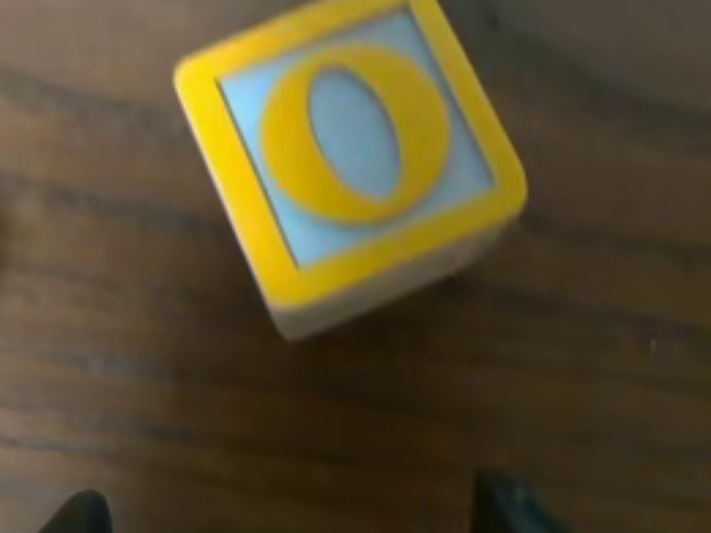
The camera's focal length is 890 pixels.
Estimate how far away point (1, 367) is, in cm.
12.0
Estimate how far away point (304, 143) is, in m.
0.093
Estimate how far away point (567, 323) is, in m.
0.117
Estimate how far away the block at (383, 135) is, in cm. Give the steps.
Physical size ≈ 2.9 cm
Endpoints: (226, 206), (483, 92)
Size in the image = √((483 − 226)² + (206 − 92)²) = 281 px
Distance = focal length × physical size / size in the image = 890 × 2.9 / 281 = 9.2 cm
